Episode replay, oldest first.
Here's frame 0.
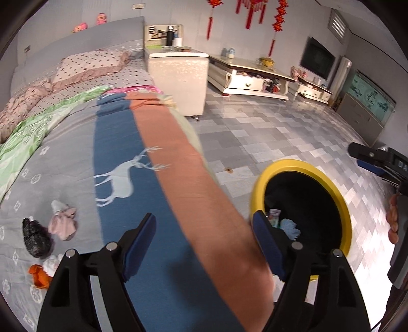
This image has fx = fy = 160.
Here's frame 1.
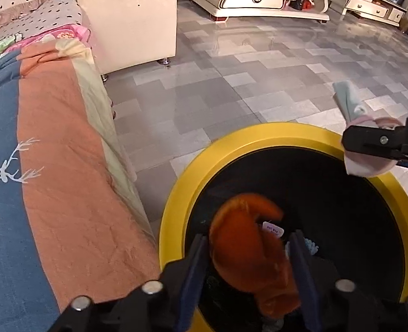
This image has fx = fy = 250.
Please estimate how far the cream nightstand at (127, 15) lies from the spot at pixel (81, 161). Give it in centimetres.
approximately 98.0 centimetres
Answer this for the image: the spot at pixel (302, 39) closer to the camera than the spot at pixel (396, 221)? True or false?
false
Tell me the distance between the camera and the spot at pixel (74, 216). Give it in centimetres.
approximately 22.5 centimetres
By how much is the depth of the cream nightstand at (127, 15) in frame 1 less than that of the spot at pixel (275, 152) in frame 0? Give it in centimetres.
29.9 centimetres
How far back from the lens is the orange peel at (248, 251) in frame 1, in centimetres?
approximately 10.6 centimetres
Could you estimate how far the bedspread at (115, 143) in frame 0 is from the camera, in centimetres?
approximately 33.7 centimetres
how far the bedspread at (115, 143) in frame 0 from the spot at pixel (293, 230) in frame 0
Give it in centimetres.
approximately 55.5 centimetres
